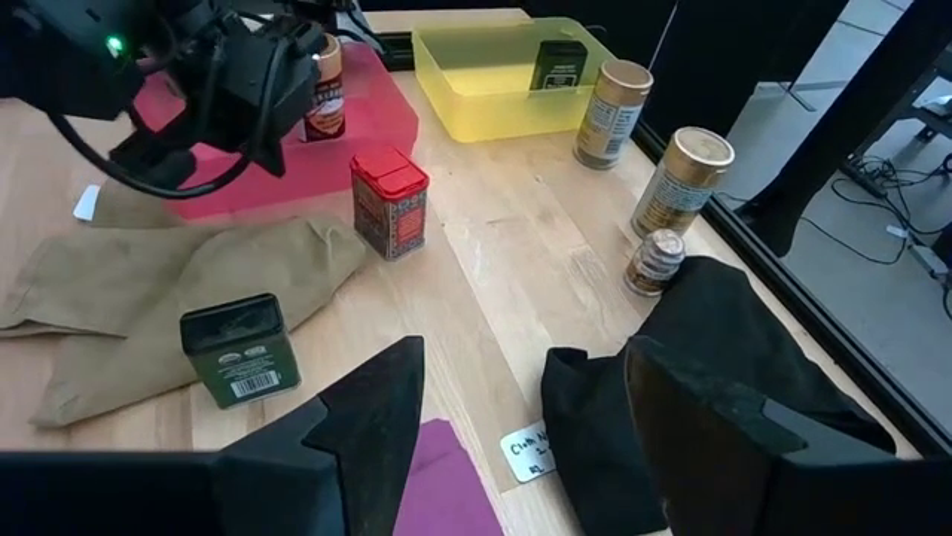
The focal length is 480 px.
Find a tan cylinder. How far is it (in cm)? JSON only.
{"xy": [699, 154], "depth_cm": 44.3}
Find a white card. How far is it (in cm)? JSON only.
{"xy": [524, 445], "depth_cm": 35.7}
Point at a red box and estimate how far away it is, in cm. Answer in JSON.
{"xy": [391, 183], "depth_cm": 40.1}
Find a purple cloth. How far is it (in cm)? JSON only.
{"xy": [444, 506], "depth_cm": 29.4}
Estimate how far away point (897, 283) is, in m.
1.850
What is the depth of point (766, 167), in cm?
225.4
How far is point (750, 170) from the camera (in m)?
2.227
